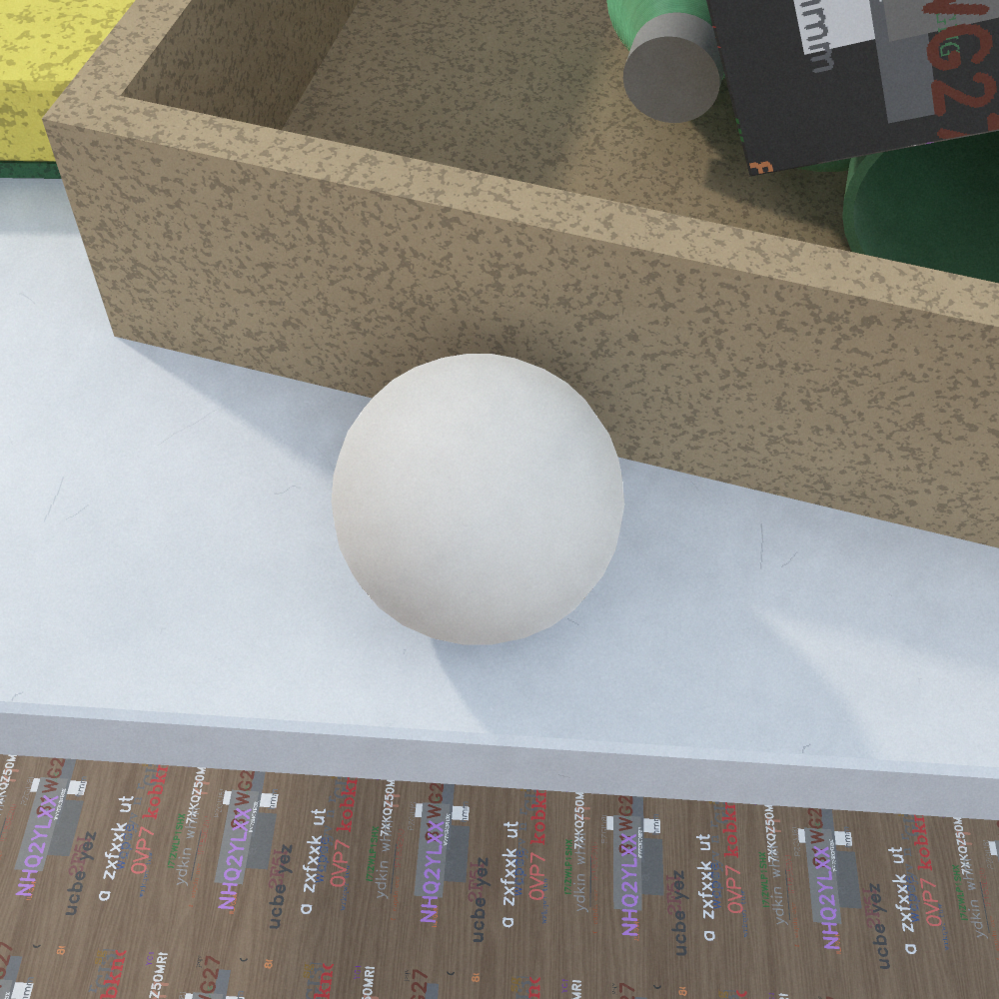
[request] How much is the width of the ball (inches)? Tell me briefly.
[reply] Approximately 2.5 in.
[request] How far does the camera sit from the ball (inches)? Tell me briefly.
[reply] Roughly 9.4 in from the viewpoint.
